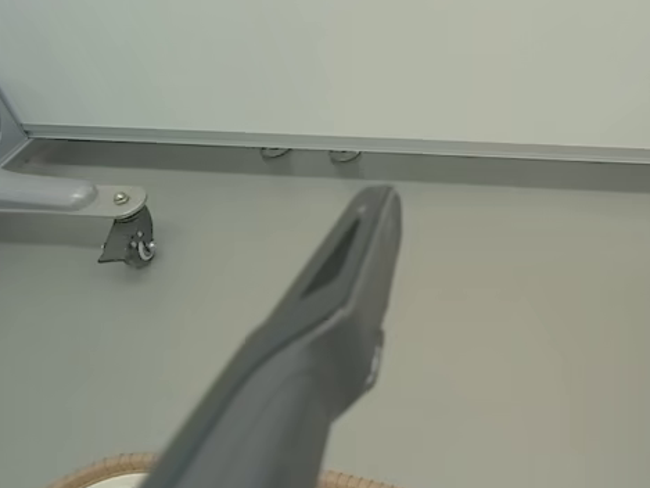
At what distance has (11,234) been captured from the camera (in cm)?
97.3

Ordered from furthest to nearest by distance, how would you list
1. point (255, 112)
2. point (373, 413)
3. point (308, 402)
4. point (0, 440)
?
point (255, 112) > point (0, 440) > point (373, 413) > point (308, 402)

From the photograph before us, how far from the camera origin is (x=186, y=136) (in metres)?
0.916

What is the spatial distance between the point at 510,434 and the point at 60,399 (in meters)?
0.440

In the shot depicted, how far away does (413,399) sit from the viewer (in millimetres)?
638

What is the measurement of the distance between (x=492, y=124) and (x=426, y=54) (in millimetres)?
107

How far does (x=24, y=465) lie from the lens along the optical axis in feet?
2.313

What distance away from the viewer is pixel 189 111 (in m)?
0.882

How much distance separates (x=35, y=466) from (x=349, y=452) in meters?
0.287

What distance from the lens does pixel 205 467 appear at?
72 millimetres

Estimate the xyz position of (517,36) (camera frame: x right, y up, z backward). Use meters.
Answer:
(0.189, 0.209, -0.653)

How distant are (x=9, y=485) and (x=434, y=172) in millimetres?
538

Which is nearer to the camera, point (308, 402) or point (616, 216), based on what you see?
point (308, 402)

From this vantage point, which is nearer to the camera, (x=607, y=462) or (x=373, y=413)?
(x=607, y=462)

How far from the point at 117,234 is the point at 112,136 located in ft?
0.605

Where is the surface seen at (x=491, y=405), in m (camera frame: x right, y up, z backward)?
(0.148, -0.146, -0.609)

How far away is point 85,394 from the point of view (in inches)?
29.50

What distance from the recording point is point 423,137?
30.89 inches

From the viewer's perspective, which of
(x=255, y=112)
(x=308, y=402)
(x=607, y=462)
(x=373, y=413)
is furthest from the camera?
(x=255, y=112)

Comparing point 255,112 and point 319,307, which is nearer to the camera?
point 319,307

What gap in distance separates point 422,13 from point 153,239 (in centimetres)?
41.3

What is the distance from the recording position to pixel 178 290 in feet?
2.713

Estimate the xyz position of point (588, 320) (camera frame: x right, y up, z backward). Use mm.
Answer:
(258, -78, -645)
